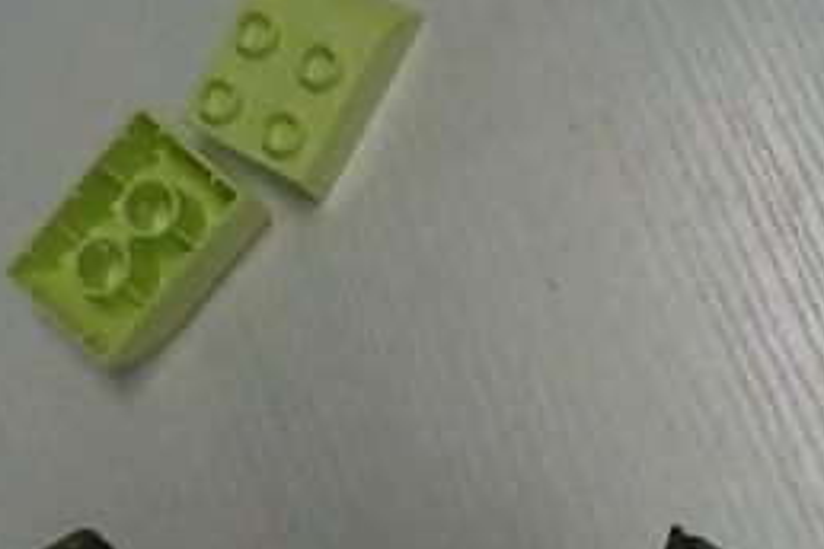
[request] Given a maximum jaw aperture of 5 inches, is the yellow-green lego at column 154, row 228 too wide to be grasped between the jaws?
Options: No | Yes
[reply] No
[request] Left or right: in which direction does the yellow-green lego at column 154, row 228 need to move to be horizontally centred, with the camera kept still?
Options: right | left
[reply] right
